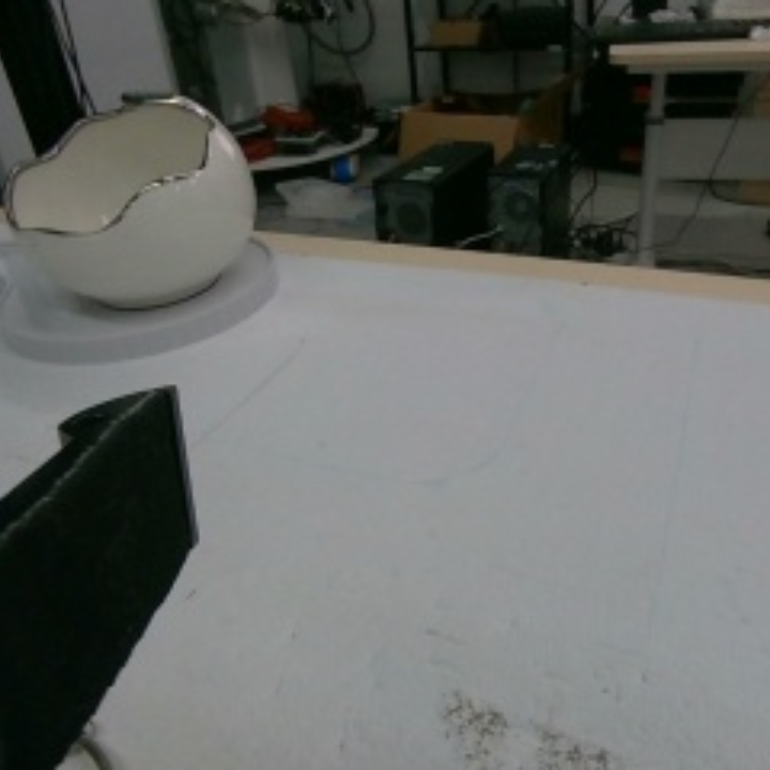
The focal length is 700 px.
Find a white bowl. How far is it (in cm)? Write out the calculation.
Position in the image: (133, 203)
Edge pixels: (28, 243), (247, 170)
Apparent span = √((247 − 28)² + (243 − 170)²) = 231 px
Real span ≈ 12.1 cm
Depth = focal length × real span / apparent span = 700 × 12.1 / 231 = 36.7 cm
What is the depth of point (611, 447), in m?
0.29
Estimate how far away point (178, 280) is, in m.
0.39
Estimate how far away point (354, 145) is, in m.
2.98
